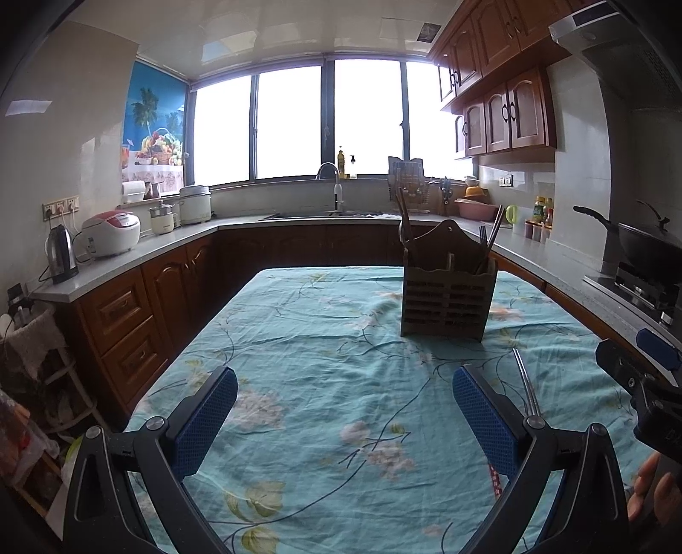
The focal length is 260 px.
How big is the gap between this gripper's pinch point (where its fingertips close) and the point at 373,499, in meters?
0.167

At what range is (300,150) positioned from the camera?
2.084m

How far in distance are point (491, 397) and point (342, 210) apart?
2146 millimetres

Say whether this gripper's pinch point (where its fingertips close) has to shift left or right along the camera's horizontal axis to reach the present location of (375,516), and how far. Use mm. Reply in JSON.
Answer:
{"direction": "right", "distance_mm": 27}

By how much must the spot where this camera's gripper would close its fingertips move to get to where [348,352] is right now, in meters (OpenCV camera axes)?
(0.006, 0.061, 0.281)

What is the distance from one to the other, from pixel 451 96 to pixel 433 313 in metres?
2.003

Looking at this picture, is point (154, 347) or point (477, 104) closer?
point (154, 347)

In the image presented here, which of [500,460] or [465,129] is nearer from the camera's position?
[500,460]

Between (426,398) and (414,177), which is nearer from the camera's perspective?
(426,398)

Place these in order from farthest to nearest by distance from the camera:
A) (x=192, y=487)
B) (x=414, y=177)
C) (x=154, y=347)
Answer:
(x=414, y=177), (x=154, y=347), (x=192, y=487)

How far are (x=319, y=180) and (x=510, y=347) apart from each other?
1.965m

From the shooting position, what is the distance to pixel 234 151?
2038mm

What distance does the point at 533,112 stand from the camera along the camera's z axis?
31.92 inches

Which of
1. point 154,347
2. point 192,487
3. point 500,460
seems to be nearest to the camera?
point 500,460

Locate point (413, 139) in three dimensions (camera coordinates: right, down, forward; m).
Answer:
(0.620, -1.364, 2.037)

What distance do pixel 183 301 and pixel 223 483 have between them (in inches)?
53.09

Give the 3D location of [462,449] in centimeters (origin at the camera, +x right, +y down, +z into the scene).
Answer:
(12.8, 17.1, 22.9)

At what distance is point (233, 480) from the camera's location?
0.195 metres

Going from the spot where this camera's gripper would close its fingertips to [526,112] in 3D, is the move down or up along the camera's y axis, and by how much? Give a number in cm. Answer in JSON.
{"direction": "up", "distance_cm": 94.5}

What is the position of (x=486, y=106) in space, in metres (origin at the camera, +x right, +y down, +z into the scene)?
(0.924, -1.202, 1.213)

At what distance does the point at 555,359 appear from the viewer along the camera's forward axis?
1.144 feet

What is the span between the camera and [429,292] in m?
0.421

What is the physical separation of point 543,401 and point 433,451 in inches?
7.49

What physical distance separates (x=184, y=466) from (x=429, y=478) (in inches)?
9.24

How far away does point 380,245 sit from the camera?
5.292ft

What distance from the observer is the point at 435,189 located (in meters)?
1.956

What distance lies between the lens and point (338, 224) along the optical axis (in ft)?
5.140
